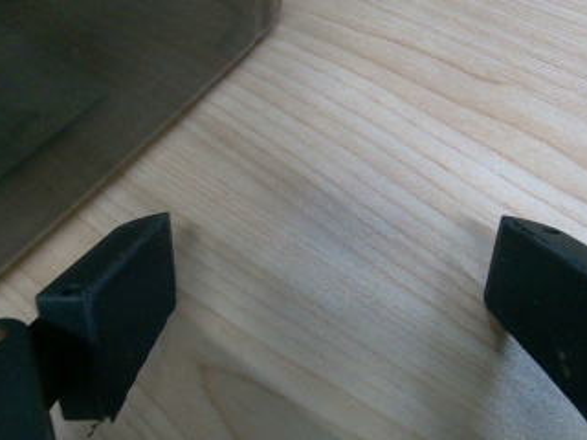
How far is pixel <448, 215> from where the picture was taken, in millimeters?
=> Approximately 112 mm.
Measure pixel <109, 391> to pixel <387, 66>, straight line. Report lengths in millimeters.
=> I'd say 128 mm.
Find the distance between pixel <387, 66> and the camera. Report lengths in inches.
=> Close to 5.5 in.
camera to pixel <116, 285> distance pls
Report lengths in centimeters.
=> That's 6.6 cm.
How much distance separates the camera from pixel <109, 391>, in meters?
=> I'd estimate 0.064 m.
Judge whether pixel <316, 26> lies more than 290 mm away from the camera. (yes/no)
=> No.
